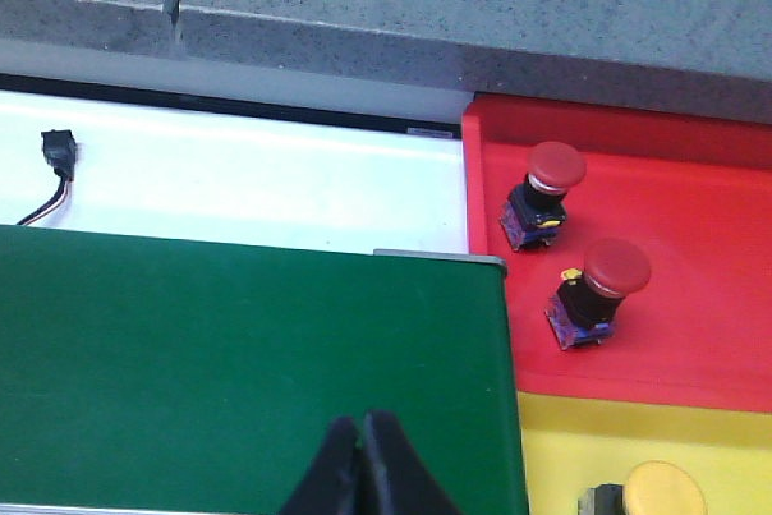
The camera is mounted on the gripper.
Query: Sorting detections by x descending, would the yellow button near column 665, row 505 come after or before an object sitting exactly at the image centre?
A) before
B) after
Result: A
Query: Copying the photo's arrangement of the small black plug near column 58, row 141 and the yellow button near column 665, row 505 onto a shelf, which side would the small black plug near column 58, row 141 occupy, left or right?
A) left
B) right
Result: A
Query: Turn the image a quarter turn counterclockwise. Which of the yellow button near column 665, row 505 or the small black plug near column 58, row 141 would then be further right?
A) the yellow button
B) the small black plug
Result: A
